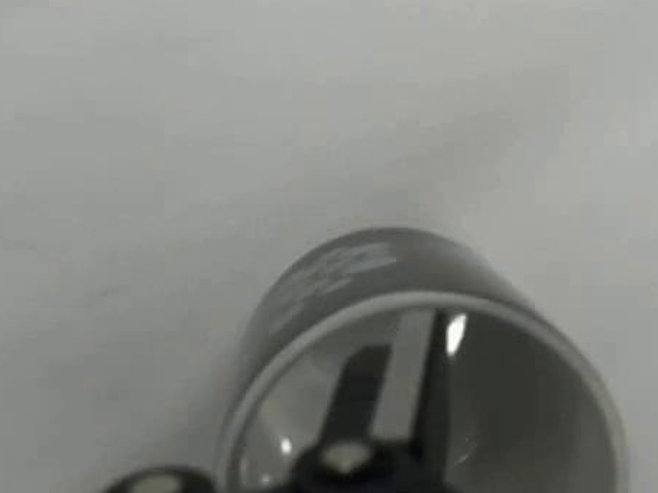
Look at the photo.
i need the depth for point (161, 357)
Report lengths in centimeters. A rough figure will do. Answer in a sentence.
The camera sees point (161, 357) at a depth of 32 cm.
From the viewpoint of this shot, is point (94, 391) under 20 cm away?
No.
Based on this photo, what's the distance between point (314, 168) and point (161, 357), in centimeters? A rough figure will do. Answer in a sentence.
The estimated distance from point (161, 357) to point (314, 168) is 7 cm.
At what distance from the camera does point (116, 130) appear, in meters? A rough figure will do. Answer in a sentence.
The distance from the camera to point (116, 130) is 0.31 m.
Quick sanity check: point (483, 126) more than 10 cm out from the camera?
Yes.
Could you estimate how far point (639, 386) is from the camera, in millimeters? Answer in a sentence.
The estimated depth of point (639, 386) from the camera is 322 mm.
